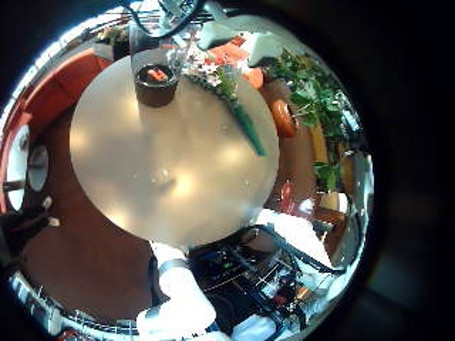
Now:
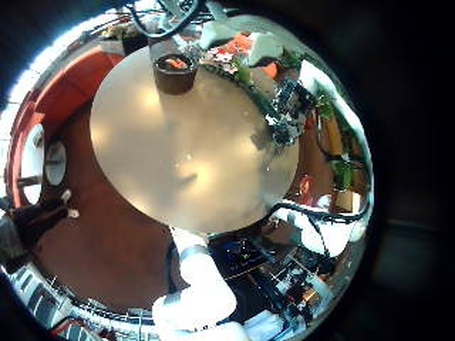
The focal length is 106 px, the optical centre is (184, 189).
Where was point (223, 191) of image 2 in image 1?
[202, 203]
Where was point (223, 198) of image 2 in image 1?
[202, 210]
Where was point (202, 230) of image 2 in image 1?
[181, 243]
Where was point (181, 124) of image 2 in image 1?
[160, 136]
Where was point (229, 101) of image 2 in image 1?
[210, 114]
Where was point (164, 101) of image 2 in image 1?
[143, 113]
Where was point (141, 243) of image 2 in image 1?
[123, 253]
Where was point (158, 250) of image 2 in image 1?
[141, 260]
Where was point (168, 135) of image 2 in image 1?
[147, 147]
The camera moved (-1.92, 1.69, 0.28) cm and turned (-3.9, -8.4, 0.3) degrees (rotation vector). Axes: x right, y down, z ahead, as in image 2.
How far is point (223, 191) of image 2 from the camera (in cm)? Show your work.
Same point in image 1: (202, 203)
Lens distortion: small
With the camera's turn undone = (202, 203) rotated by (3.9, 8.4, -0.3) degrees = (218, 196)
Shift in x = 218 − 223 = -5 px, too small to triangulate
Depth ≈ 32.2 cm
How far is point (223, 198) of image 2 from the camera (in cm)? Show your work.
Same point in image 1: (202, 210)
Lens distortion: small
With the camera's turn undone = (202, 210) rotated by (3.9, 8.4, -0.3) degrees = (218, 203)
Shift in x = 218 − 223 = -5 px, too small to triangulate
Depth ≈ 32.6 cm
